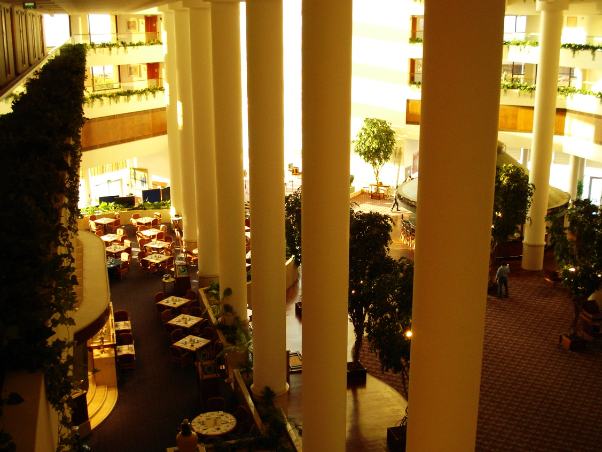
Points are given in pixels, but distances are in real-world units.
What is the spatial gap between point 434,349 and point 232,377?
7685 mm

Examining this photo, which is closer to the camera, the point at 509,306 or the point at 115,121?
the point at 509,306

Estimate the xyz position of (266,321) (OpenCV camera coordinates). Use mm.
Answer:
(-501, 1393, 9068)

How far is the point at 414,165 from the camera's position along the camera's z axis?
26.3 metres

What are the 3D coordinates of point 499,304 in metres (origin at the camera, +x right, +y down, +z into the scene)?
(4.71, 1.85, 14.63)

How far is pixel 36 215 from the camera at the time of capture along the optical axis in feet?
15.1

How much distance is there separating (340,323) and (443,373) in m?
2.73

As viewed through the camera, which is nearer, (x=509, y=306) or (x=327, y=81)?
(x=327, y=81)

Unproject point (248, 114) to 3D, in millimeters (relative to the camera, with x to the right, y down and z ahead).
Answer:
(-722, -1532, 8509)

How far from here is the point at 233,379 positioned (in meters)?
11.1

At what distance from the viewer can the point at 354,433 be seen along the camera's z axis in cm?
972

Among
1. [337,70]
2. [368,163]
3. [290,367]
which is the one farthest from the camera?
[368,163]

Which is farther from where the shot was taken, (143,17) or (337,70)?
(143,17)

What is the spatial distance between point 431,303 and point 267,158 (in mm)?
4894

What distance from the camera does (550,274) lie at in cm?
1583

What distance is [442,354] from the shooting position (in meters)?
4.13

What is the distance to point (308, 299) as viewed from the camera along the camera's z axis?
682 centimetres

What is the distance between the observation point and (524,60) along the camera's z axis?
2017 centimetres

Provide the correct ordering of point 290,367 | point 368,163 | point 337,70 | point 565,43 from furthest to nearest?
1. point 368,163
2. point 565,43
3. point 290,367
4. point 337,70

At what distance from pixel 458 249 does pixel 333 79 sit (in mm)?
2808

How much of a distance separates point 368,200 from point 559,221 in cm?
1150

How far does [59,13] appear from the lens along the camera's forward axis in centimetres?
1795

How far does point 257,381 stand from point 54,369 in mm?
6182
